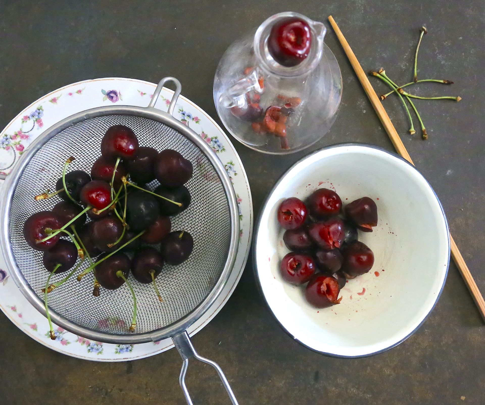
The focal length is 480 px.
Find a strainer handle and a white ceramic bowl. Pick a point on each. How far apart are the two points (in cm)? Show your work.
Strainer handle: at (192, 353), depth ≈ 30.5 cm
White ceramic bowl: at (389, 241), depth ≈ 35.3 cm
Difference in the image plane ≈ 15.4 cm
Depth difference = 35.3 − 30.5 = 4.8 cm
Total distance = √(difference in the image plane² + depth difference²) = √(15.4² + 4.8²) = 16.1 cm
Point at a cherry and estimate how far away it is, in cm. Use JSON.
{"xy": [290, 42], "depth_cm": 27.1}
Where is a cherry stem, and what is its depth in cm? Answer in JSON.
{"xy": [45, 304], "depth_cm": 29.9}
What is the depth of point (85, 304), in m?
0.348
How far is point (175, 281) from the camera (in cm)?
35.3
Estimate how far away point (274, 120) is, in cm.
32.5
